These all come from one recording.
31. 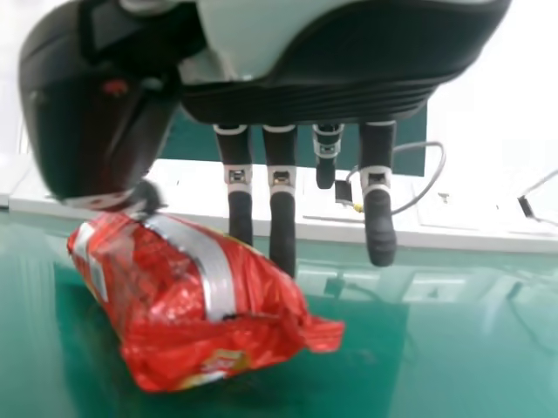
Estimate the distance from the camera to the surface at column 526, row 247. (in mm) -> It's about 409 mm away.
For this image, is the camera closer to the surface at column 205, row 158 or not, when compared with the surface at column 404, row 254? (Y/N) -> N
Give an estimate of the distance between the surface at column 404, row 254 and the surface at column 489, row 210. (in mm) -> That's roughly 189 mm.
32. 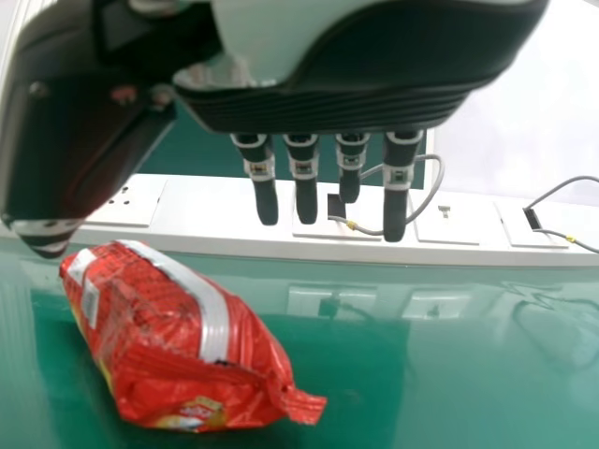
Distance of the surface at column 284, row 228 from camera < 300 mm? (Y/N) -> N
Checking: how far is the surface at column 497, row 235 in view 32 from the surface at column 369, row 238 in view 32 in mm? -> Close to 190 mm.
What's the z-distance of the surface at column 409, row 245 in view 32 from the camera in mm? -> Approximately 408 mm.
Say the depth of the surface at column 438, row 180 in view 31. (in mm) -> About 467 mm from the camera.
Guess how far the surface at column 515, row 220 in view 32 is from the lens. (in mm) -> Roughly 473 mm.
